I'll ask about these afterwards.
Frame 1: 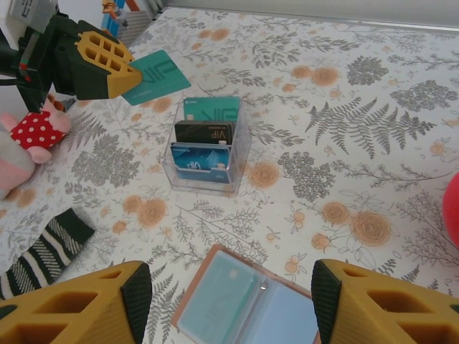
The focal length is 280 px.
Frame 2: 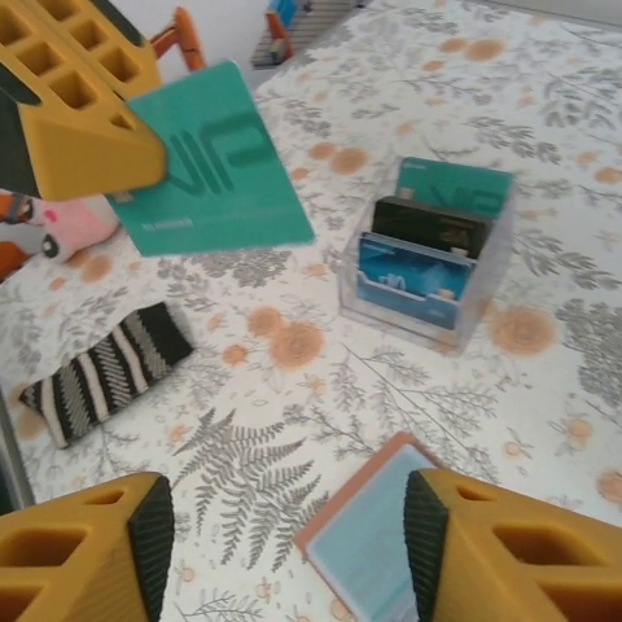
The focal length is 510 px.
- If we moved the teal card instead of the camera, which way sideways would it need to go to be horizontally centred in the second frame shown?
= right
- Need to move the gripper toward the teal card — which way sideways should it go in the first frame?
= left
